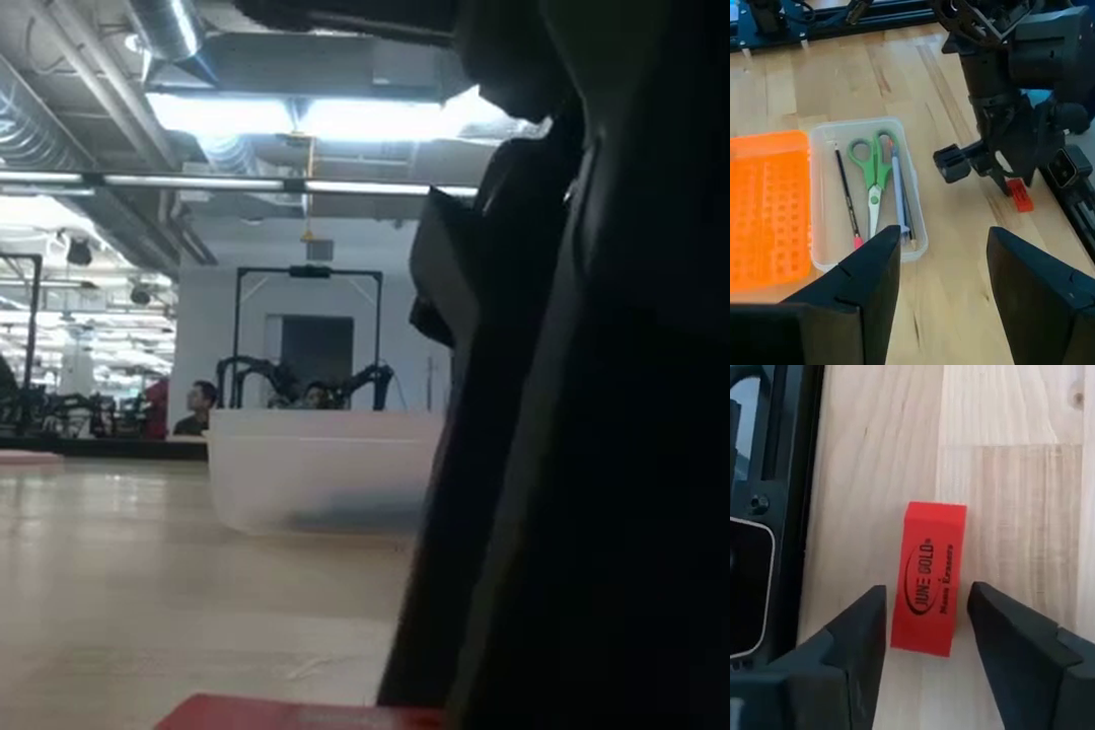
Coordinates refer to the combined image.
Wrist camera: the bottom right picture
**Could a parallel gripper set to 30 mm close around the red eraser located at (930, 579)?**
yep

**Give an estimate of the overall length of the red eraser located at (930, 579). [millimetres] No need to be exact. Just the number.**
42

